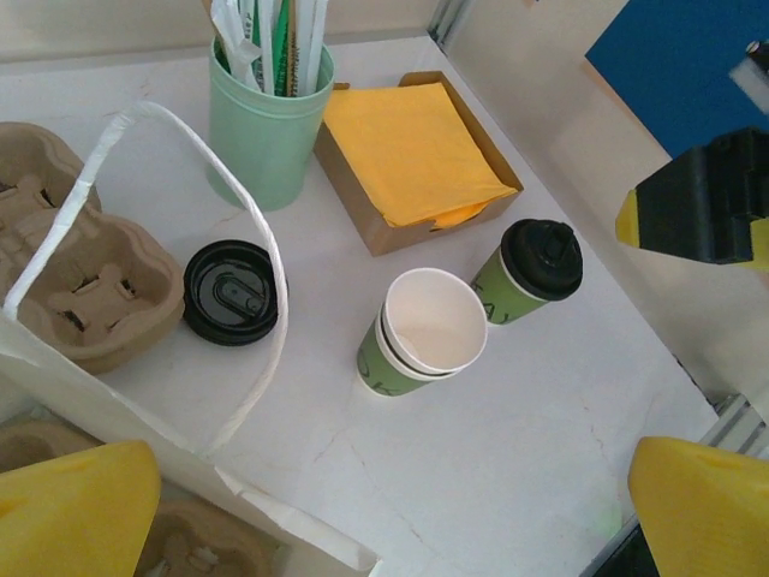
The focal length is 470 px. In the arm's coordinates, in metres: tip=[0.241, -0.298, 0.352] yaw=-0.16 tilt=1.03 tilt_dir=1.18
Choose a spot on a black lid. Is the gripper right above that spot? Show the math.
Black lid: pixel (231, 299)
Where the gripper would land: (309, 506)
Error right in the image ≈ -0.037 m
Error up in the image ≈ 0.188 m
Image right, in the arm's axes = (cos(yaw), sin(yaw)) = (cos(-0.16), sin(-0.16)) = (0.987, -0.159)
Image up, in the arm's axes = (-sin(yaw), cos(yaw)) = (0.159, 0.987)
Move = error right * image right + error up * image up = -0.037 * (0.987, -0.159) + 0.188 * (0.159, 0.987) = (-0.007, 0.191) m
Target = tip + move = (0.241, -0.298) + (-0.007, 0.191) = (0.234, -0.107) m
Distance to move = sqrt((-0.007)^2 + 0.191^2) = 0.191 m
Lined up (within 0.02 m)? 0.191 >= 0.02, so no
